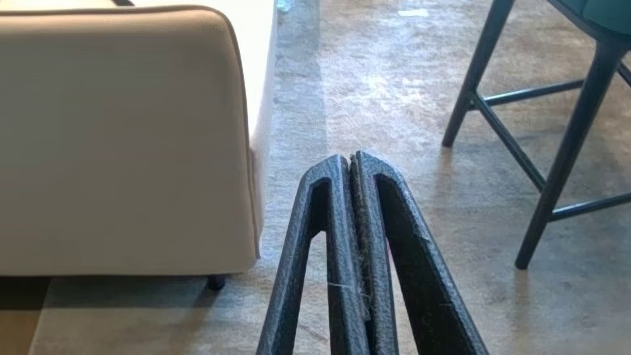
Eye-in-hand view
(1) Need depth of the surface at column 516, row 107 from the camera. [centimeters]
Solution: I'd say 162.3 cm.
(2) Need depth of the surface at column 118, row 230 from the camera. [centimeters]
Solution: I'd say 102.4 cm.
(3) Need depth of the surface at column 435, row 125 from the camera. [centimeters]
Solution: I'd say 158.0 cm.
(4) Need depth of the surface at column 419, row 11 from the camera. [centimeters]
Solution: I'd say 189.3 cm.
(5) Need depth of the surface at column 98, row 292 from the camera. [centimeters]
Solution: I'd say 125.1 cm.
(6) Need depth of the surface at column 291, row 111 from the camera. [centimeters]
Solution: I'd say 160.8 cm.
